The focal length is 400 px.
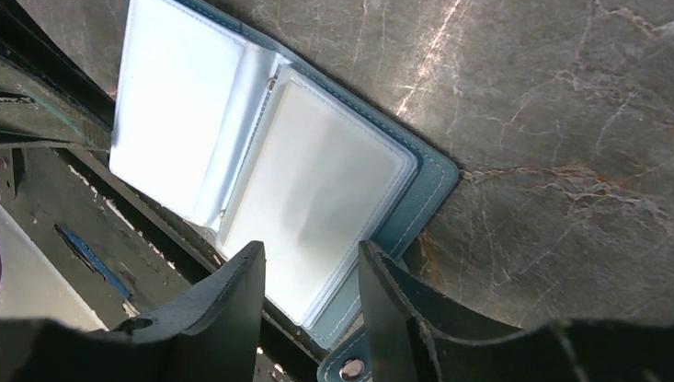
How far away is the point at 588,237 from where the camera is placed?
117mm

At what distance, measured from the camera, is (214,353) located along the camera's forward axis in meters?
0.07

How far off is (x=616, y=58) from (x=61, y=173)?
330 mm

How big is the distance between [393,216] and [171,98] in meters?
0.11

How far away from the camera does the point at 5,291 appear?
44.0cm

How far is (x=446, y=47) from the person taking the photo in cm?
12.4

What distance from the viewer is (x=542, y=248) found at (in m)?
0.12

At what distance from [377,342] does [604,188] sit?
2.95 inches

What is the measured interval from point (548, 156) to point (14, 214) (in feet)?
1.40

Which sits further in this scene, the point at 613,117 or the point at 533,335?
the point at 613,117

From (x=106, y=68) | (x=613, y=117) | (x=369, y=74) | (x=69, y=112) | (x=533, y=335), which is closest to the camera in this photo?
(x=533, y=335)

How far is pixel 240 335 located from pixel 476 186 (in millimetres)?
85

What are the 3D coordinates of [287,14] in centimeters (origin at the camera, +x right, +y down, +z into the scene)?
(-1.9, -6.7, 15.0)

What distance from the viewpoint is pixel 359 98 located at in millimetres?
141

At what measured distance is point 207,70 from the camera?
15.7 centimetres

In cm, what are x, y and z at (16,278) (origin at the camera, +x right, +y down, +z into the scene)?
(-34.6, 9.4, 40.3)

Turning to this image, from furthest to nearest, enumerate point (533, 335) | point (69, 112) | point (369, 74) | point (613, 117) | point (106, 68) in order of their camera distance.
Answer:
point (106, 68) → point (69, 112) → point (369, 74) → point (613, 117) → point (533, 335)

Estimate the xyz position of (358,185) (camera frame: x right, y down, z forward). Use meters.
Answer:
(0.007, -0.002, 0.141)

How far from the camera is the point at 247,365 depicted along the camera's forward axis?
10.1cm

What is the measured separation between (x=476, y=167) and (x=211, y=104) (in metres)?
0.11

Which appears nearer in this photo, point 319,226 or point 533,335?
point 533,335

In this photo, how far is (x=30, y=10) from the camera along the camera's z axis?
0.25 meters

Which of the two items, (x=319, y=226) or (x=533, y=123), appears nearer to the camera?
(x=533, y=123)
